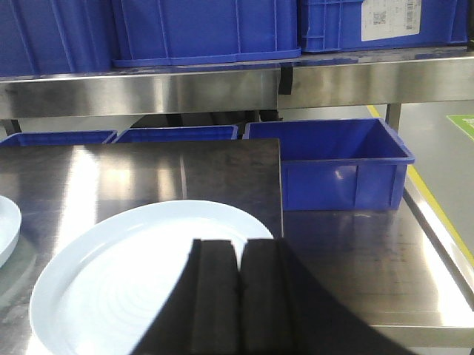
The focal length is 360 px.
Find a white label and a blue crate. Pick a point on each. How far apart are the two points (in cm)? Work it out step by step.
White label: pixel (387, 18), depth ≈ 65.7 cm
Blue crate: pixel (326, 30), depth ≈ 66.9 cm
Gap across the image ≈ 10.7 cm
Depth gap = 66.9 - 65.7 = 1.2 cm
Straight-line distance = √(gap across the image² + depth gap²) = √(10.7² + 1.2²) = 10.8 cm
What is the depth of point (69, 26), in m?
0.59
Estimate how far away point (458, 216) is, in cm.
168.8
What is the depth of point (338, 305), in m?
0.08
